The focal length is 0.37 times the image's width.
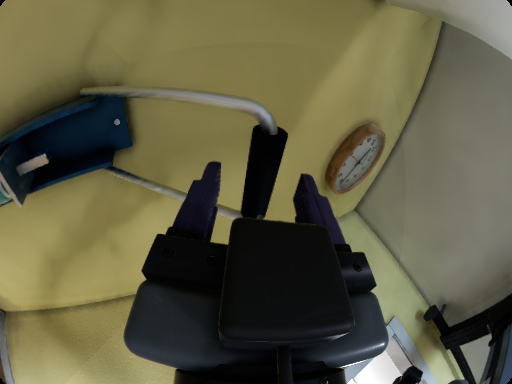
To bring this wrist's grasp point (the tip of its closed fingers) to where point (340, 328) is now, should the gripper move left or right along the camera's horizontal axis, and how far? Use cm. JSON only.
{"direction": "right", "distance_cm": 1.6}

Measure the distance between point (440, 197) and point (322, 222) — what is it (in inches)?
38.56

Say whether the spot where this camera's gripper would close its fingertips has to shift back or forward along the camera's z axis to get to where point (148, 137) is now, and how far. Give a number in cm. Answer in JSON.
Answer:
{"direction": "forward", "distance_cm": 10.8}

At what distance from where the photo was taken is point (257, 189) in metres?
0.154

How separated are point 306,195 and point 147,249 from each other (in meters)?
0.491

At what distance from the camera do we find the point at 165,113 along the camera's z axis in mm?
255

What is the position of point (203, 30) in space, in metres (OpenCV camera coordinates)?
(-0.073, -0.224, 0.190)

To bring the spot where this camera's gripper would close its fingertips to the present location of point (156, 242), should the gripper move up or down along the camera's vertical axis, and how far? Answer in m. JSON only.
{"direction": "down", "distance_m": 0.029}

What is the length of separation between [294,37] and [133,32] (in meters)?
0.254

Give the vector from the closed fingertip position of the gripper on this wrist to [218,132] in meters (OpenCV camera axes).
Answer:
(-0.070, -0.099, 0.170)

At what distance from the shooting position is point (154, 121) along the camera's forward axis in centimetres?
25.4

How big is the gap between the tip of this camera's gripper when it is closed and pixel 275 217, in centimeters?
51.7

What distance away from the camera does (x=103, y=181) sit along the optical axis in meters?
0.267

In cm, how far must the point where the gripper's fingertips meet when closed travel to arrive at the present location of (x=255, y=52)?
23.2

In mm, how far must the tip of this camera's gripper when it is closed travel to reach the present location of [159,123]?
211

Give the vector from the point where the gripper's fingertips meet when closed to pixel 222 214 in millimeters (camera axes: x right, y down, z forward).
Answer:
(-39, 33, 44)

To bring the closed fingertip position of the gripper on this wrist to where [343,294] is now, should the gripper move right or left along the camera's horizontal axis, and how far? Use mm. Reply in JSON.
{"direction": "right", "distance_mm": 19}

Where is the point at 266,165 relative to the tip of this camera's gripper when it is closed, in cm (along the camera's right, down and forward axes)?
(0.5, -1.1, -2.1)

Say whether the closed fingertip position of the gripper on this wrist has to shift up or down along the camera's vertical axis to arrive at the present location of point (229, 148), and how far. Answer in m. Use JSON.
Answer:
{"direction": "up", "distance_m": 0.077}

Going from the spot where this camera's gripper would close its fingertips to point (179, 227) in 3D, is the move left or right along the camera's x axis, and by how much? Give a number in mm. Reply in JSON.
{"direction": "left", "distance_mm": 40}
